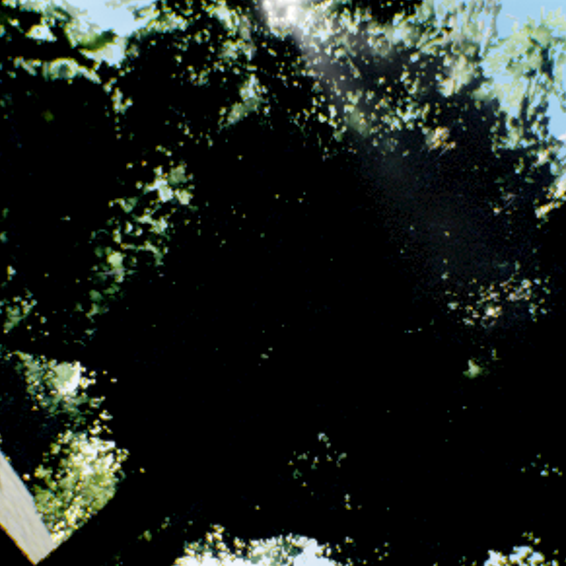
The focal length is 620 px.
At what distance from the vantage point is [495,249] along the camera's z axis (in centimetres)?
2146

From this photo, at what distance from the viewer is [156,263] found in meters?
16.7

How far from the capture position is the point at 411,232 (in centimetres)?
2204

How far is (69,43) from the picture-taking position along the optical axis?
18.4 feet

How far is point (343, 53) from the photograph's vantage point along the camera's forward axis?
23.2 m

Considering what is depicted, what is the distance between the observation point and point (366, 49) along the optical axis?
20441mm

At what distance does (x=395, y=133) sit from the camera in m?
17.5
